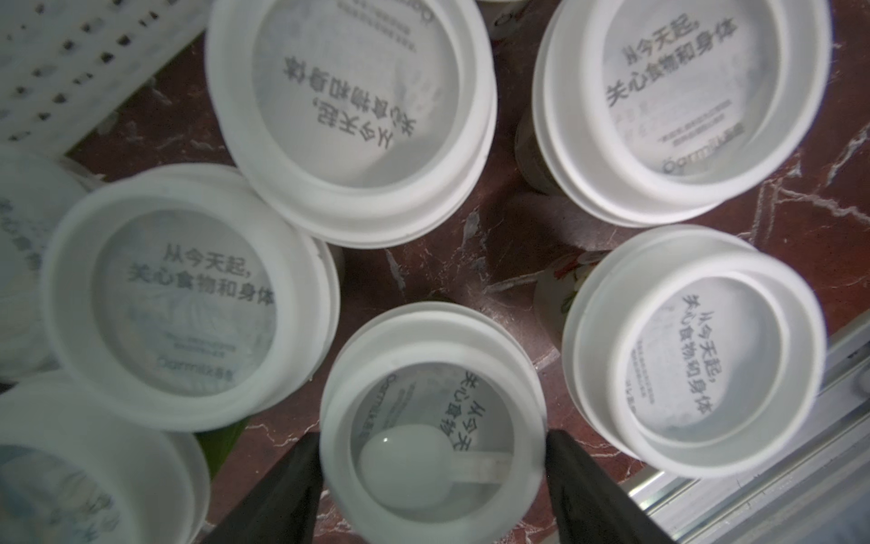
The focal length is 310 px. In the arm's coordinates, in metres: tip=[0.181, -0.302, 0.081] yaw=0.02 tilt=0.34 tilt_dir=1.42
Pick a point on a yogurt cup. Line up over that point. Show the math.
Yogurt cup: pixel (191, 293)
Spot straight below the gripper: (434, 443)
Offset right in the image ≈ -0.070 m
Offset up in the image ≈ 0.044 m
Image right, in the arm's axes = (cos(yaw), sin(yaw)) = (cos(0.02), sin(0.02)) = (1.000, 0.020)
Image up, in the arm's axes = (-sin(yaw), cos(yaw)) = (-0.020, 1.000)
Move = offset right * image right + offset up * image up = -0.070 * (1.000, 0.020) + 0.044 * (-0.020, 1.000) = (-0.071, 0.043) m
Target = tip + move = (0.181, -0.302) + (-0.071, 0.043) = (0.110, -0.259) m
Length of the move = sqrt((-0.071)^2 + 0.043^2) = 0.083 m
Lined up before moving (within 0.02 m)? 0.083 >= 0.02, so no
